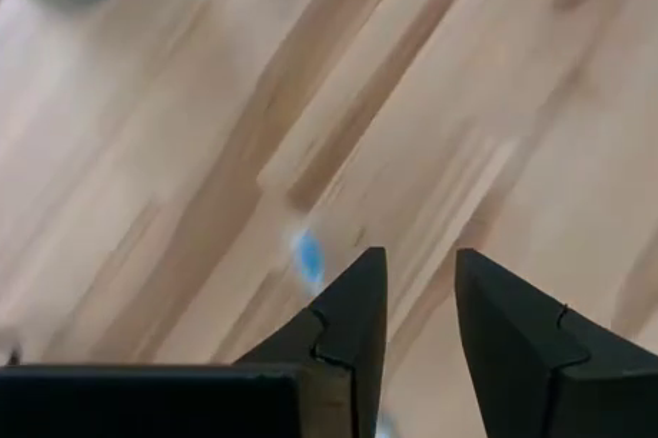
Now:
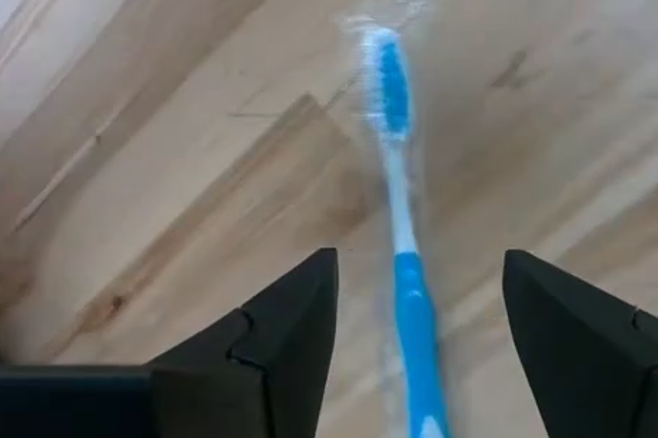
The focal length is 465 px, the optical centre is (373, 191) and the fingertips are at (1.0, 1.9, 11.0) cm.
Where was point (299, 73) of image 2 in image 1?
[264, 263]
